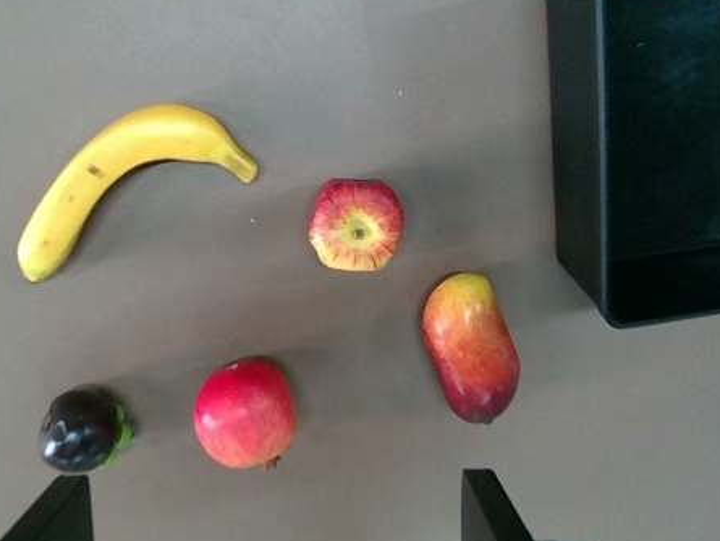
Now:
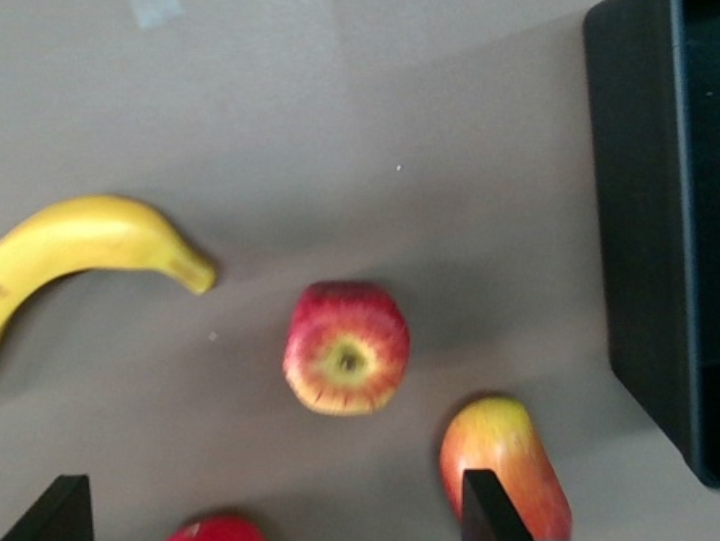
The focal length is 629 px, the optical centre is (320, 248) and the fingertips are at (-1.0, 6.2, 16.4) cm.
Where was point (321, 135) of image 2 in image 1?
[342, 65]
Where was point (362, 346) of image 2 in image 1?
[368, 220]
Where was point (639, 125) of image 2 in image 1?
[578, 63]
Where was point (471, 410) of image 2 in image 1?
[448, 282]
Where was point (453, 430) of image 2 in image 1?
[434, 296]
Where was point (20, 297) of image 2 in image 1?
[112, 178]
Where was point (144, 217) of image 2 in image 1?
[207, 122]
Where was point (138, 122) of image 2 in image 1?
[203, 49]
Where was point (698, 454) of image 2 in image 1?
[605, 302]
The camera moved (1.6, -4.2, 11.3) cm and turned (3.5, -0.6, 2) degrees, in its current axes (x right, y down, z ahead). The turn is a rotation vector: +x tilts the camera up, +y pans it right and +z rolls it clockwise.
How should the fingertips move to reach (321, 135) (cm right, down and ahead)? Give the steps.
In image 1: (342, 65)
Lens distortion: small
Without the rotation = (342, 65) rotated by (-3.5, 0.6, -2) degrees = (343, 105)
Shift in y = 105 - 135 = -30 px
Pixels from centre = 105 - 248 = -143 px
Depth = (focal length × move down - pixels from centre × move ahead) / shift = (629 × (-4.2) - (-143) × 11.3) / (-30) = (-2641.8 - (-1615.9)) / (-30) = -1025.9 / (-30) = 34.2 cm
Right of the camera = (x - centre x) × depth / focal length = (321 - 320) × 34.2 / 629 = 0.1 cm
Down from the camera = (y - centre y) × depth / focal length = (135 - 248) × 34.2 / 629 = -6.1 cm
Offset = (right, down, depth) - fingertips = (0.1, -6.1, 34.2) - (-1.0, 6.2, 16.4) = (1.1, -12.3, 17.8) cm
Would the fingertips close on that exact spot? no
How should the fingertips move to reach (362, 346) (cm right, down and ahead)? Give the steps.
In image 1: (368, 220)
Lens distortion: small
Without the rotation = (368, 220) rotated by (-3.5, 0.6, -2) degrees = (374, 257)
Shift in y = 257 - 346 = -89 px
Pixels from centre = 257 - 248 = 9 px
Depth = (focal length × move down - pixels from centre × move ahead) / shift = (629 × (-4.2) - 9 × 11.3) / (-89) = (-2641.8 - 101.7) / (-89) = -2743.5 / (-89) = 30.8 cm
Right of the camera = (x - centre x) × depth / focal length = (362 - 320) × 30.8 / 629 = 2.1 cm
Down from the camera = (y - centre y) × depth / focal length = (346 - 248) × 30.8 / 629 = 4.8 cm
Offset = (right, down, depth) - fingertips = (2.1, 4.8, 30.8) - (-1.0, 6.2, 16.4) = (3.1, -1.4, 14.4) cm
Would the fingertips close on that exact spot? no
